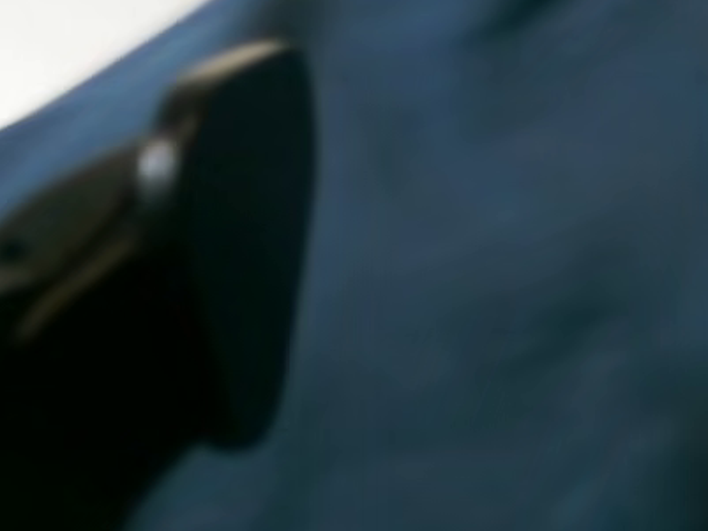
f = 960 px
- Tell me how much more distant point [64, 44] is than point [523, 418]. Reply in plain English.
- I'd say 4 cm.
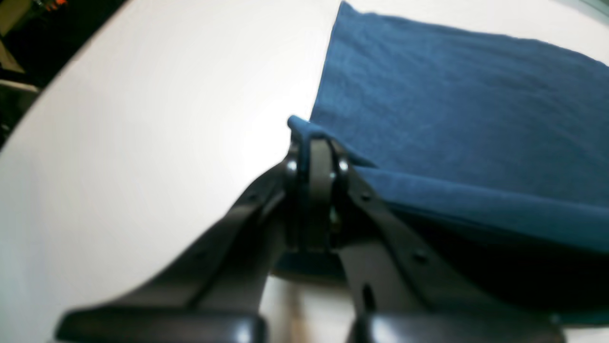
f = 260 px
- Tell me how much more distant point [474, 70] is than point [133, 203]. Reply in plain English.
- I'd say 8 cm.
